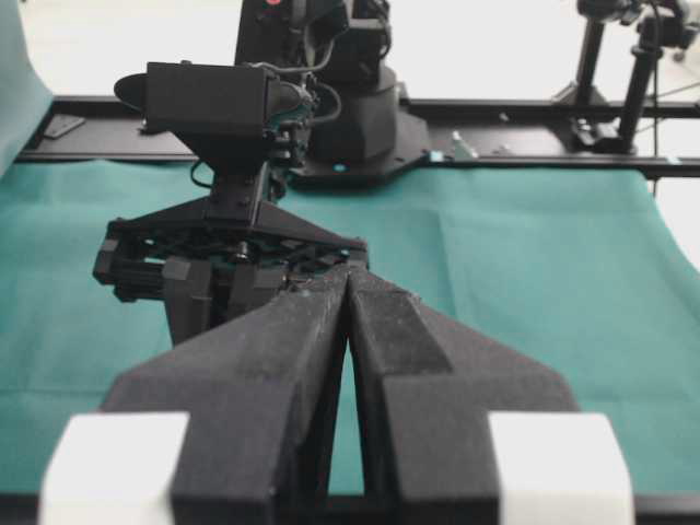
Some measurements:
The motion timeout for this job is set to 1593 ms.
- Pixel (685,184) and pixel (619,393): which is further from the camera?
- pixel (685,184)
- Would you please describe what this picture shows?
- A black gripper reaches over a work surface covered in green cloth, with another black robot arm and its gripper on the left and a dark frame along the back.
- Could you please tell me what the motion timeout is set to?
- 1593 ms
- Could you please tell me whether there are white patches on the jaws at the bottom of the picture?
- Yes, there are white patches on the jaws.
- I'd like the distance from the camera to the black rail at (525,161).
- approx. 70.0 cm
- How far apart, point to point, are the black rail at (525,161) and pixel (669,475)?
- approx. 36.0 cm
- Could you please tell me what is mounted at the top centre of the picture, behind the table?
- A black robot arm base
